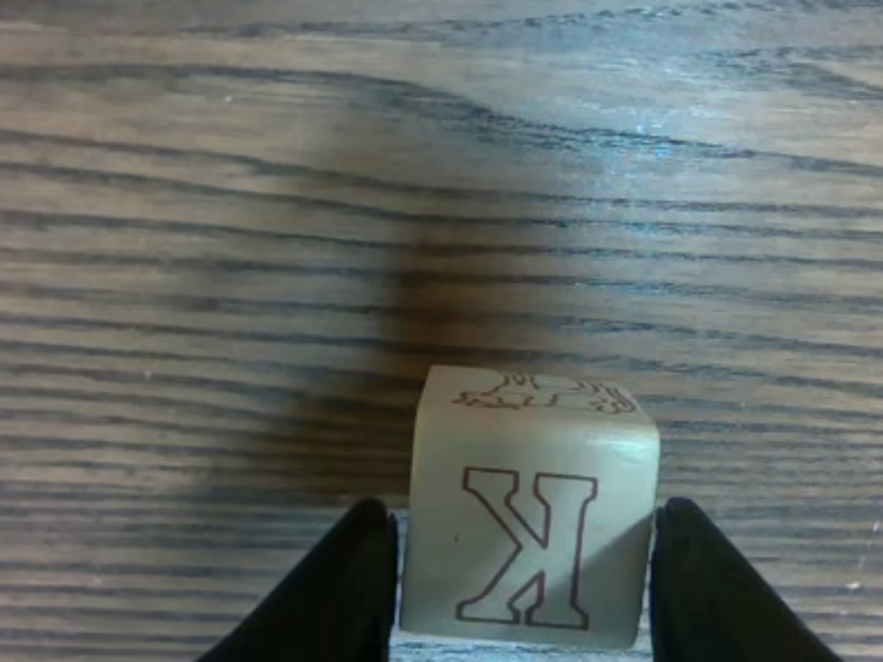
Q: Need to align with the pale cream block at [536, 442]: what's my horizontal and vertical correction (meters)? Tell me briefly.
A: Approximately 0.004 metres to the right and 0.017 metres up.
Q: Depth to the pale cream block, please. (in meters) Answer in a sentence.
A: It's about 0.087 metres away.
